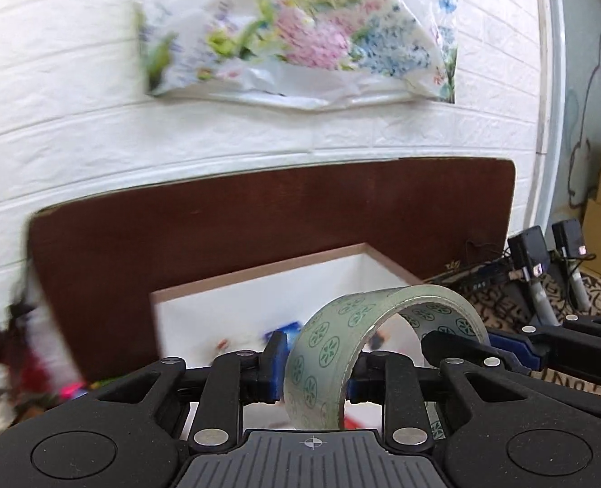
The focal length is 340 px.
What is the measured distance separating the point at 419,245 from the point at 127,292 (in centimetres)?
45.7

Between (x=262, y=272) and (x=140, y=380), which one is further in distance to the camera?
(x=262, y=272)

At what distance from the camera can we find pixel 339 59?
14.23 inches

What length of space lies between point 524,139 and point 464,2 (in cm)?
39.1

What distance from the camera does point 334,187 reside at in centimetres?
44.5

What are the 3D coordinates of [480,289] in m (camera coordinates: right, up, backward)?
(0.294, -0.072, -0.495)

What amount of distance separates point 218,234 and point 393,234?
0.273 m

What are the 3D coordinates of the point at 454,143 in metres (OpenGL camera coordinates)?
(0.285, 0.189, -0.564)

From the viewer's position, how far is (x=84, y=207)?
314 mm

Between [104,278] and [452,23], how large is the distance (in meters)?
0.611

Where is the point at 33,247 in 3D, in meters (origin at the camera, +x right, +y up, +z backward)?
(-0.304, 0.000, -0.296)

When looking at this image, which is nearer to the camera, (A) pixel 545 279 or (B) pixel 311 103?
(B) pixel 311 103

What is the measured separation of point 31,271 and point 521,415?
44.3 cm

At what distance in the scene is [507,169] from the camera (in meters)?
0.609

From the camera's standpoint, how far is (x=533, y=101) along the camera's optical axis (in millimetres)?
658

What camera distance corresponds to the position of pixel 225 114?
37.1cm

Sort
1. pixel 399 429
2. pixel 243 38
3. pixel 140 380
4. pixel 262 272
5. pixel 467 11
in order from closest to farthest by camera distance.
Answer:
pixel 399 429 < pixel 140 380 < pixel 243 38 < pixel 262 272 < pixel 467 11

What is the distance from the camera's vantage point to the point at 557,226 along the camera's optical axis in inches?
20.20

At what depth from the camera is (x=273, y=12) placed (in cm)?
30.2

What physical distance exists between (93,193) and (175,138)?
0.365ft

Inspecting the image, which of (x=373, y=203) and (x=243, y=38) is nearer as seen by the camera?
(x=243, y=38)

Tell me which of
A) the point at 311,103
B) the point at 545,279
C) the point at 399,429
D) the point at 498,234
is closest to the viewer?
the point at 399,429

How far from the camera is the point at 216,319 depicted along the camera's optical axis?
420 millimetres
